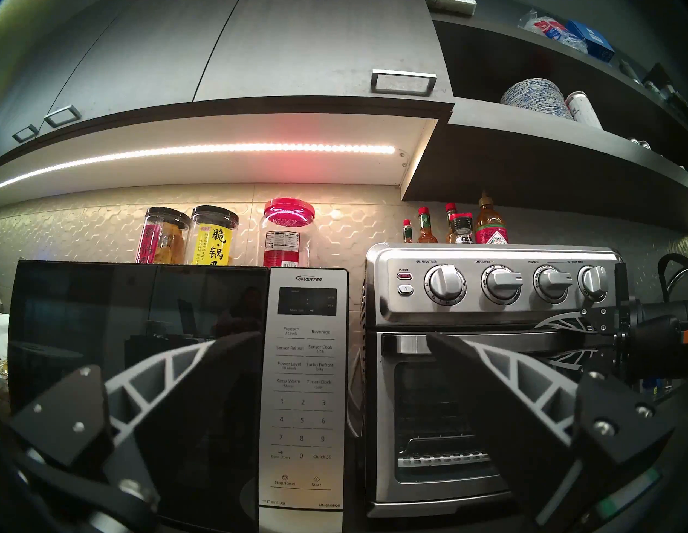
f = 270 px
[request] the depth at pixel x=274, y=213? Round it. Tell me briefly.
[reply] Close to 61 cm.
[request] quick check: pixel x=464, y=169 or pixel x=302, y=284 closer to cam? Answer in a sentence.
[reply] That would be pixel x=302, y=284.
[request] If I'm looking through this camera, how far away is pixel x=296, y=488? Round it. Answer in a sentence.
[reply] I'd estimate 23 cm.
